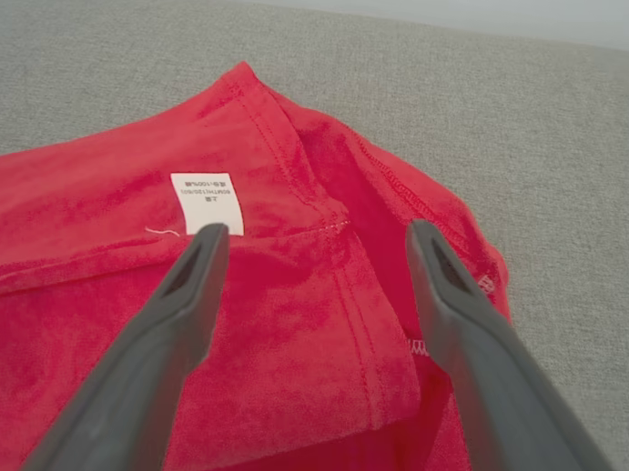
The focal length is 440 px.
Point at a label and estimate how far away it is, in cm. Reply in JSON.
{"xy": [207, 203], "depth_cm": 20.4}
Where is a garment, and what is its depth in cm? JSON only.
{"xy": [22, 261], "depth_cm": 17.3}
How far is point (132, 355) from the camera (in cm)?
7.3
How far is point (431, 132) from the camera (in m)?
0.27
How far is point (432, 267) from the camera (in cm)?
9.3
